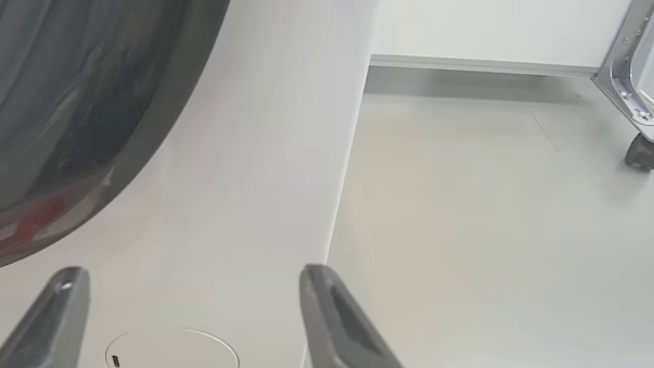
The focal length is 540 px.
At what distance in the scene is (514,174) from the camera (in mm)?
912

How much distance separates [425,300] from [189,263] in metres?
0.376

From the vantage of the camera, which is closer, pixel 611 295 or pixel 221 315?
pixel 221 315

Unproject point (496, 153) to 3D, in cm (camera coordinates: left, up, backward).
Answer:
(-26.9, 4.5, -96.2)

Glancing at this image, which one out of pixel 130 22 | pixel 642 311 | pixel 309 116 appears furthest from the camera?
pixel 642 311

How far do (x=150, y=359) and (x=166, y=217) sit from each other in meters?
0.170

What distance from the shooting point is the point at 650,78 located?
1.228 metres

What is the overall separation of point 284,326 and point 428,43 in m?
0.694

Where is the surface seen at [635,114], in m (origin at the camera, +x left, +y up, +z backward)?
(-0.479, 0.103, -0.975)

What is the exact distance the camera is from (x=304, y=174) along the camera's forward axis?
0.334 meters

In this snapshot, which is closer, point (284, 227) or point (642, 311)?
point (284, 227)

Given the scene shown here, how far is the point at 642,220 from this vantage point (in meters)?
0.837

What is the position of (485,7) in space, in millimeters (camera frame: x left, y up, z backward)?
(-243, 275, -965)

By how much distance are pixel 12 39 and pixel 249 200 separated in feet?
0.529

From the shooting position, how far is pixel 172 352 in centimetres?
42.9

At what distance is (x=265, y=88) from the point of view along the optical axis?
0.968 feet

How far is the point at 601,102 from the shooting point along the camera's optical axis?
1162mm

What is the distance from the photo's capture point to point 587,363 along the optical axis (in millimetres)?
609

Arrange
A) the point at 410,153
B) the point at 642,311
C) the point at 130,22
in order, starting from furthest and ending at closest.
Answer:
1. the point at 410,153
2. the point at 642,311
3. the point at 130,22

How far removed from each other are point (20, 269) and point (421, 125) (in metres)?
0.799

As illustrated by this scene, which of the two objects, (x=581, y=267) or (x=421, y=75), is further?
(x=421, y=75)

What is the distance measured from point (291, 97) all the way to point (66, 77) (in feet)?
0.385

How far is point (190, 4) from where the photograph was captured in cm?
22.3
